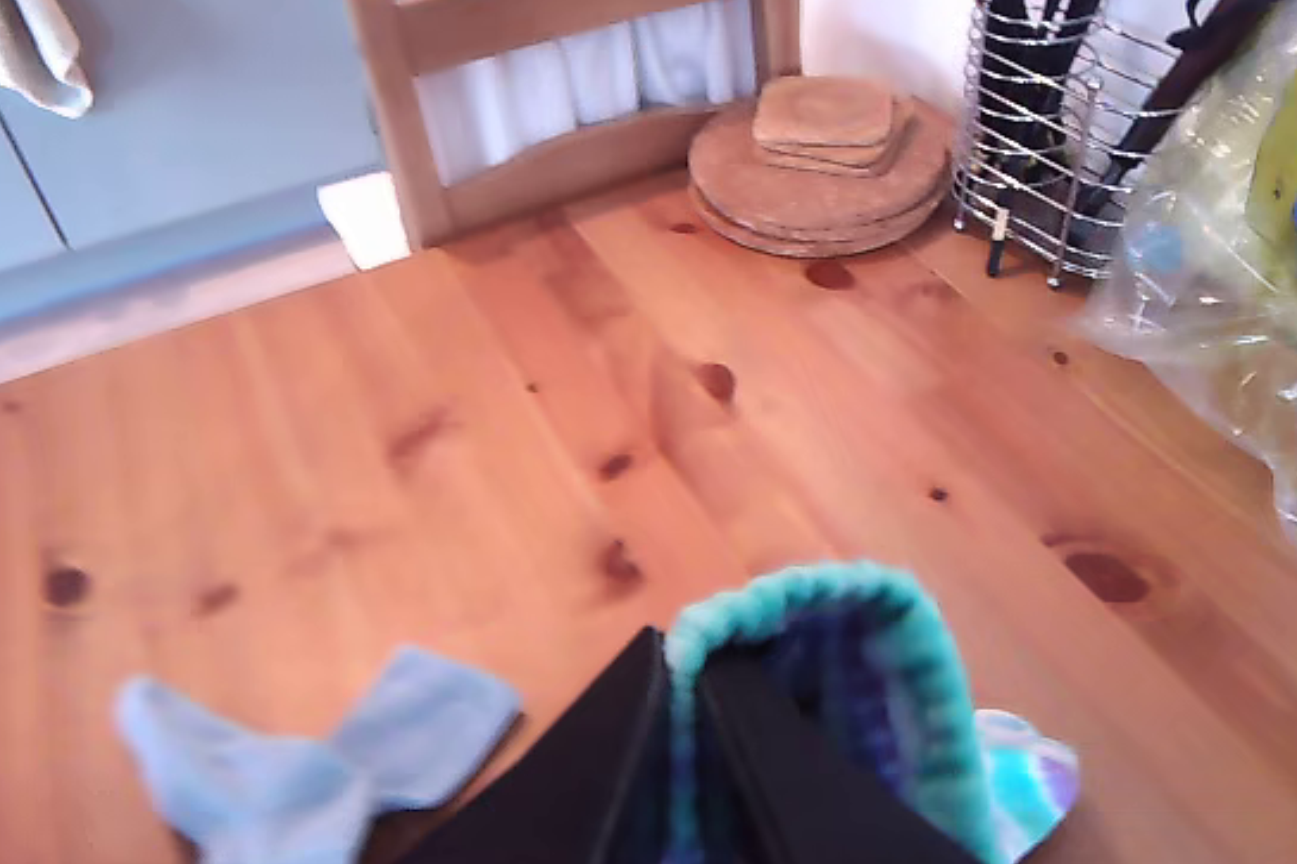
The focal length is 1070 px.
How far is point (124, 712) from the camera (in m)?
0.476
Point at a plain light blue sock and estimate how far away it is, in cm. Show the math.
Pixel: (270, 805)
Edge pixels: (149, 788), (492, 749)
Apparent size = √((492 − 149)² + (788 − 749)²) = 345 px
True size ≈ 14.0 cm
Distance from the camera = focal length × true size ÷ apparent size = 1070 × 14.0 ÷ 345 = 43.4 cm
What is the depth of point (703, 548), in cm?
55.7
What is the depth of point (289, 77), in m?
1.868
